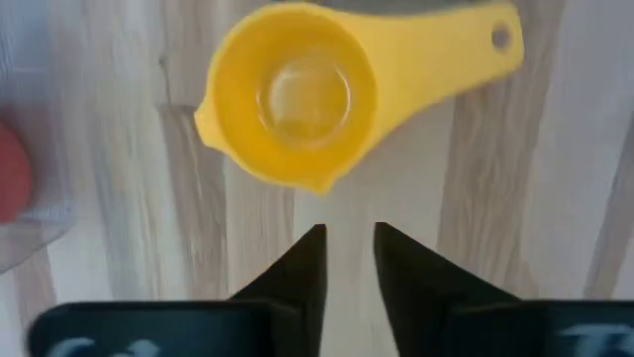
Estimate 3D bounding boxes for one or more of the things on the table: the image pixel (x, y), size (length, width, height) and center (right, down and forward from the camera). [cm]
- yellow plastic measuring cup: [297, 93], [13.8, 7.7, 4.7], [2.0, -3.8, 15.7] cm

